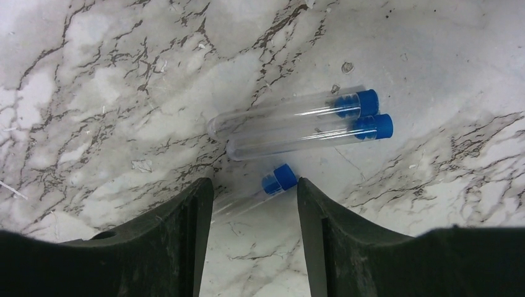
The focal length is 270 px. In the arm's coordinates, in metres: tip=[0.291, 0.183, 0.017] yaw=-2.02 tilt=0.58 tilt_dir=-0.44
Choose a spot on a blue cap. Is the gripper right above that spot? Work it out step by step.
Blue cap: at (278, 182)
Spot straight below the gripper: (255, 181)
Gap right in the picture ≈ 0.013 m
Gap up in the picture ≈ 0.000 m
Picture right, in the arm's axes = (cos(yaw), sin(yaw)) = (cos(-2.02), sin(-2.02)) = (-0.434, -0.901)
Picture up, in the arm's axes = (-sin(yaw), cos(yaw)) = (0.901, -0.434)
Move = gap right × picture right + gap up × picture up = 0.013 × (-0.434, -0.901) + 0.000 × (0.901, -0.434) = (-0.006, -0.012) m
Goal = tip + move = (0.291, 0.183) + (-0.006, -0.012) = (0.285, 0.171) m
Length of the move = √((-0.006)² + (-0.012)²) = 0.013 m
Lined up (within 0.02 m)? 0.013 < 0.02, so yes
